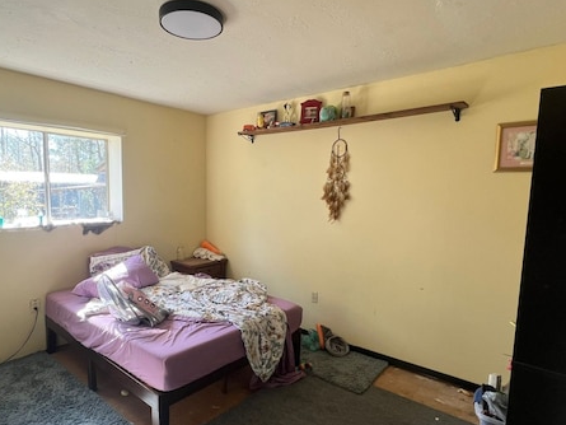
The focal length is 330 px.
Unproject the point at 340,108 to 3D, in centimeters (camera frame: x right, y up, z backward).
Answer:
(53, 96, -322)

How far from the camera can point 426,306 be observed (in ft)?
9.27

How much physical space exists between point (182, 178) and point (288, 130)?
1.51 meters

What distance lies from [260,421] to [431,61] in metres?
2.84

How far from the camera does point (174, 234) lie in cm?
408

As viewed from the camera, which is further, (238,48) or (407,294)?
(407,294)

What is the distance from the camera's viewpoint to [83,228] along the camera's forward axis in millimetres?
3236

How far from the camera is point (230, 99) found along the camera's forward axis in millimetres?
3622

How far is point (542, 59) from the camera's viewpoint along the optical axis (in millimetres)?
2360

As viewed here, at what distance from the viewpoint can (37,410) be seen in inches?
83.5

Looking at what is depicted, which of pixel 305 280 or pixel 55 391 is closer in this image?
pixel 55 391

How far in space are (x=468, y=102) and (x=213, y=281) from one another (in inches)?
106

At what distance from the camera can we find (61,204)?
3.20m

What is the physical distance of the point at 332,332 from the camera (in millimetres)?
3304

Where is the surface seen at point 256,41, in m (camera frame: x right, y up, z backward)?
(-0.18, 1.09, -2.21)

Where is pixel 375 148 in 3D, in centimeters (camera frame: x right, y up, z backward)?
(83, 56, -306)

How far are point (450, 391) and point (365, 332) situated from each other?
0.81m

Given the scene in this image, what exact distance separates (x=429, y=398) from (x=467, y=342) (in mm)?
537

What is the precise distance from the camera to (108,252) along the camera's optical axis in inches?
132

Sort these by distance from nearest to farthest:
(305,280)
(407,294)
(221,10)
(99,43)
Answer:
(221,10) → (99,43) → (407,294) → (305,280)

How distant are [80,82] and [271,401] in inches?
125

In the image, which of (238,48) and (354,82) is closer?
(238,48)

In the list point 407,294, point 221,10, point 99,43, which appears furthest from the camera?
point 407,294
